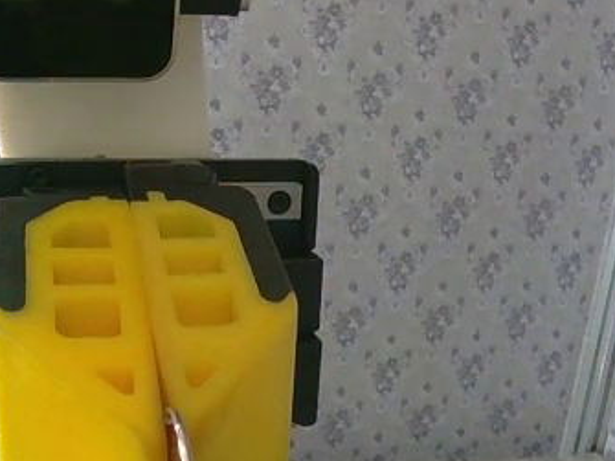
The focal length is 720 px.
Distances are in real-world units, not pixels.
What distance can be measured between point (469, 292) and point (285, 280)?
79.6 cm

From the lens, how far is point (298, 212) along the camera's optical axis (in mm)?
184

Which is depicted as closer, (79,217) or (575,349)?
(79,217)

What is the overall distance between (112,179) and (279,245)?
46 millimetres

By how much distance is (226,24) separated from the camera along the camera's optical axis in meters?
0.730

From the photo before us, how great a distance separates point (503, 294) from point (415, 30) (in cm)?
33.4

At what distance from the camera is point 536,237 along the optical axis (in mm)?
913

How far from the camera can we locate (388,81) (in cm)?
80.5

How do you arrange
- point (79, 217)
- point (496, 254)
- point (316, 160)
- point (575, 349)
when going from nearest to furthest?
1. point (79, 217)
2. point (316, 160)
3. point (496, 254)
4. point (575, 349)

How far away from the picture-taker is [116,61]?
15.3 cm

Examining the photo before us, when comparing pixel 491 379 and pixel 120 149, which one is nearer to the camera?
pixel 120 149

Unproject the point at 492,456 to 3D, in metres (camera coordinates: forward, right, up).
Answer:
(0.964, 0.243, -0.300)

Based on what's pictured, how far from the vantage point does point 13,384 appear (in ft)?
0.322

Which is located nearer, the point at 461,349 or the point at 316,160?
the point at 316,160

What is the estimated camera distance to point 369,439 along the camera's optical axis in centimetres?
88.7

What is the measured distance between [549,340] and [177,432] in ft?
3.051

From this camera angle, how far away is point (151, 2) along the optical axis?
148 millimetres

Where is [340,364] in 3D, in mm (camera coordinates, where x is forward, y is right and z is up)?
(849, 38, -159)

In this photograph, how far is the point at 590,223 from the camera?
3.073 ft

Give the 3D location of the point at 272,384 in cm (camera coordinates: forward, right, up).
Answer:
(11.0, -0.5, -2.4)

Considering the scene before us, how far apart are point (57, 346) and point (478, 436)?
920 millimetres

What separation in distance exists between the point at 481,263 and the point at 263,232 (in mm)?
785

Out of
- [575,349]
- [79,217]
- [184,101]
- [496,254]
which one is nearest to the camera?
[79,217]
